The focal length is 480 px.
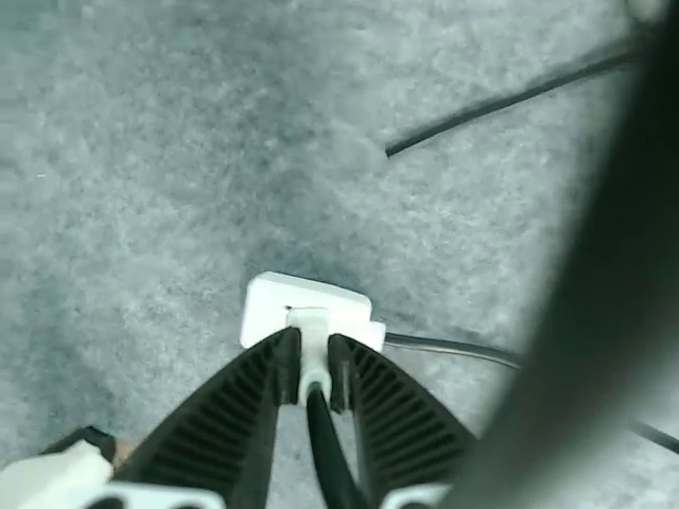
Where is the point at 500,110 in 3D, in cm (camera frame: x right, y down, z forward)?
(5.7, -5.6, 18.5)

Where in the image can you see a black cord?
(326, 451)

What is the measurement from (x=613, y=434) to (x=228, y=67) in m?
0.217

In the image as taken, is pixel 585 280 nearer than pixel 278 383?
No

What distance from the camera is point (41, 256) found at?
0.213 metres

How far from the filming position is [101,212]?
0.208 meters

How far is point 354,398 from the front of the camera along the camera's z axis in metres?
0.105

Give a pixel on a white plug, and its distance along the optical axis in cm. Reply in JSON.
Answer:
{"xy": [310, 375], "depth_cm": 11.9}

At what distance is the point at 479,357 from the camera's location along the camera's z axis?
0.200 metres

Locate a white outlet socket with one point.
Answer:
[306, 302]

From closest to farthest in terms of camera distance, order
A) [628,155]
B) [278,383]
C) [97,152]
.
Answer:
[278,383] → [628,155] → [97,152]

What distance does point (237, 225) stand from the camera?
203 millimetres

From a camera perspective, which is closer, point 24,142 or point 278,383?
point 278,383

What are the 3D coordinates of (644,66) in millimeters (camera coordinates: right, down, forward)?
(109, -70, 178)

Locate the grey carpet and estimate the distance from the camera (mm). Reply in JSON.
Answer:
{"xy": [128, 159], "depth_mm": 203}

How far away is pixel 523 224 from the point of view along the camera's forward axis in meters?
0.190

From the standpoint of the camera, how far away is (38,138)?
20.6 cm

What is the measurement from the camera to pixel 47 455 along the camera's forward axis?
0.209 metres

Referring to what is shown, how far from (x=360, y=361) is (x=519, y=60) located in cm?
13.4

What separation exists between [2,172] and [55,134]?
31 mm

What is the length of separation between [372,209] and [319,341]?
78 mm
